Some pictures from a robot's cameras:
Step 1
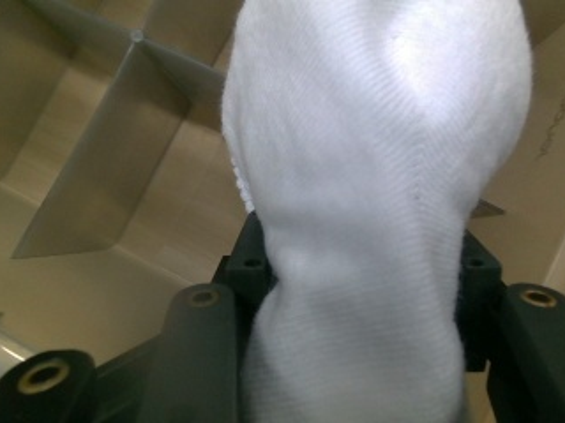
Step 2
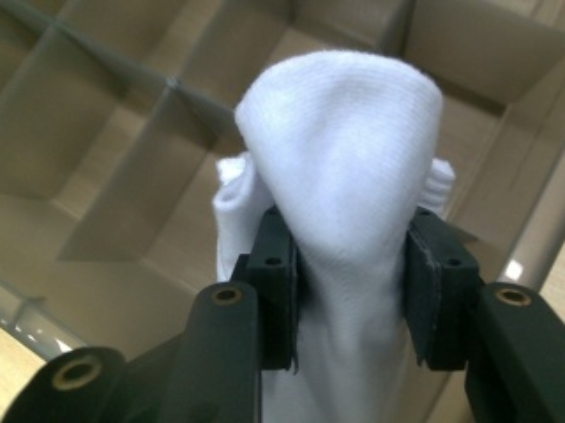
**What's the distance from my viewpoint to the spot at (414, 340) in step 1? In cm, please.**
5.9

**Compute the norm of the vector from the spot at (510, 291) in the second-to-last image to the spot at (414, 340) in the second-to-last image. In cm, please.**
2.3

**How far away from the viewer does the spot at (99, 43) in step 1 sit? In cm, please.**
14.2

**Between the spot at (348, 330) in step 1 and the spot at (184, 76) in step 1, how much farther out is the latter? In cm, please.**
6.8

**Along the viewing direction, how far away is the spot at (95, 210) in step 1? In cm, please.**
14.2

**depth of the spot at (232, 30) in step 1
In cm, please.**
16.3

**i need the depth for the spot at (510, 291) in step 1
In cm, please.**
6.7

